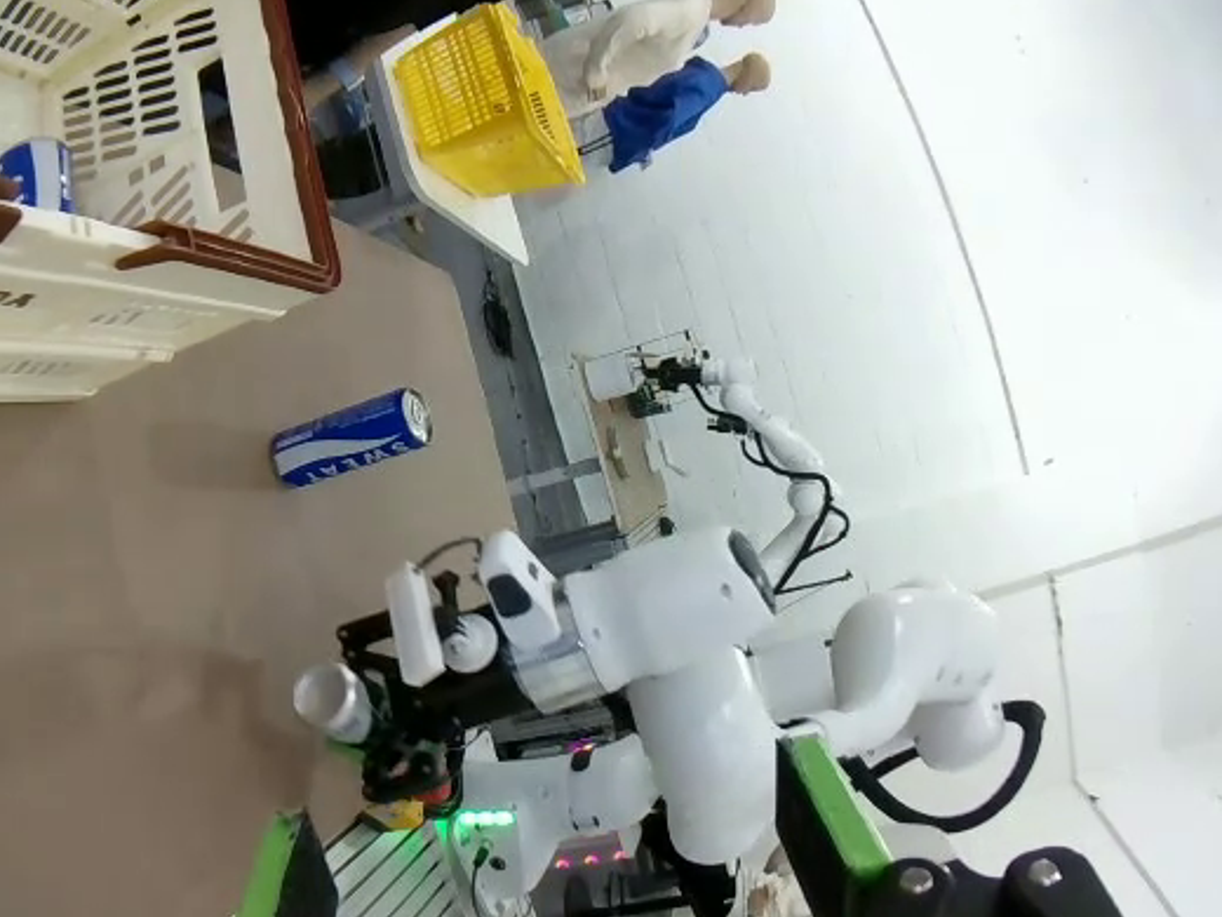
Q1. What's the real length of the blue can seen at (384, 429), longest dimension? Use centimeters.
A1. 13.8cm

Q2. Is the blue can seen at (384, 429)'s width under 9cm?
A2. yes

